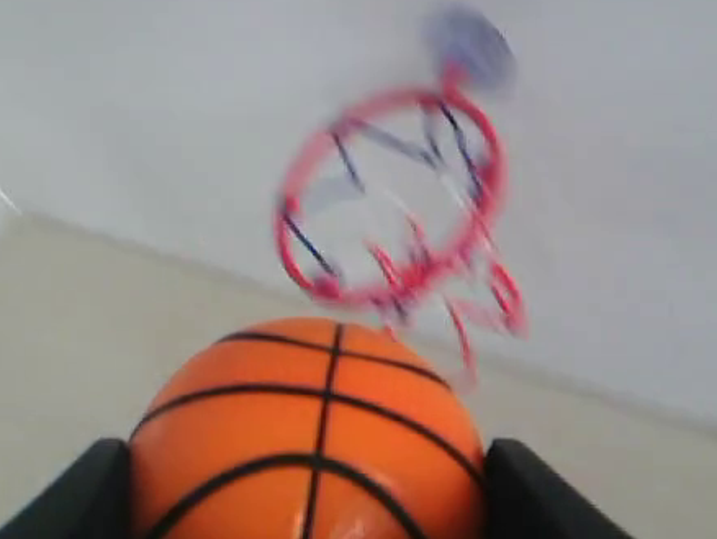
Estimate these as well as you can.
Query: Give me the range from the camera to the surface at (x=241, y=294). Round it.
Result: approx. 69 centimetres
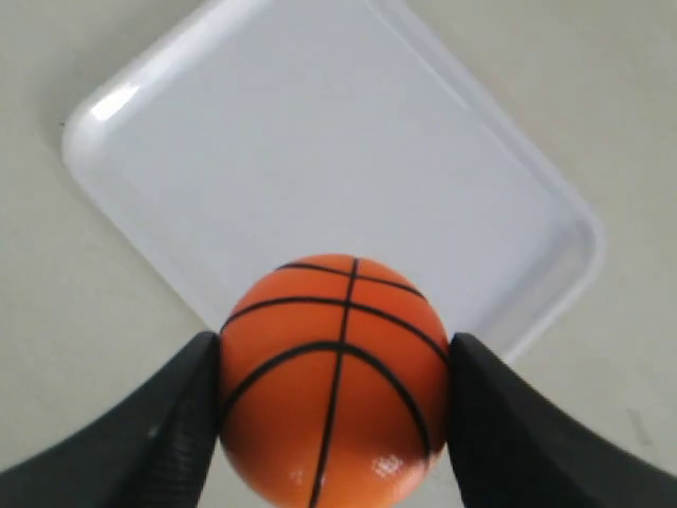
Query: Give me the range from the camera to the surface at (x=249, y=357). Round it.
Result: approx. 10 centimetres
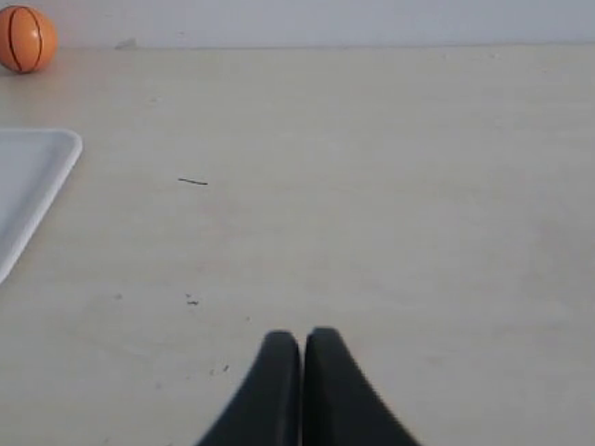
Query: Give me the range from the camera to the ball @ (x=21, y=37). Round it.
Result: approx. 60 centimetres
